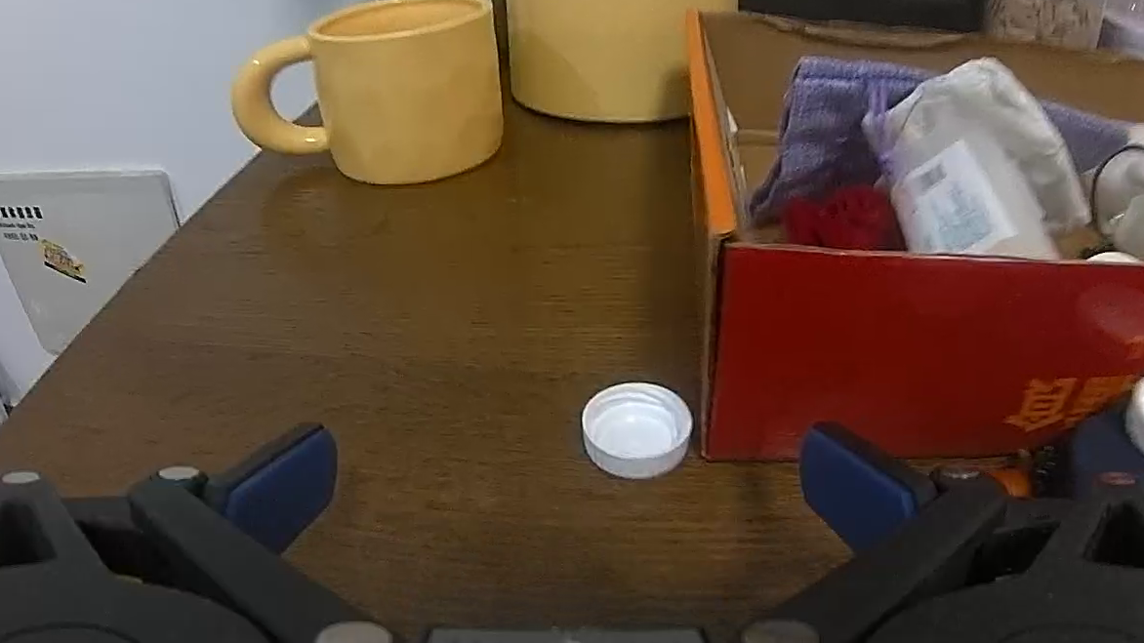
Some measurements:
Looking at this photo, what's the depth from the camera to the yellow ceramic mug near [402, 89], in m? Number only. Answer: 0.323
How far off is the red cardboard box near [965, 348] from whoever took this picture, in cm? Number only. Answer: 15.7
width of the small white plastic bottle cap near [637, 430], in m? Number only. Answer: 0.030
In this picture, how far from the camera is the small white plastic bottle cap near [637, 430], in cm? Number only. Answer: 19.1
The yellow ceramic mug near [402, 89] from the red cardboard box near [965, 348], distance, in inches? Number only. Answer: 10.2
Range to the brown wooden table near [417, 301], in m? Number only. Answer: 0.264
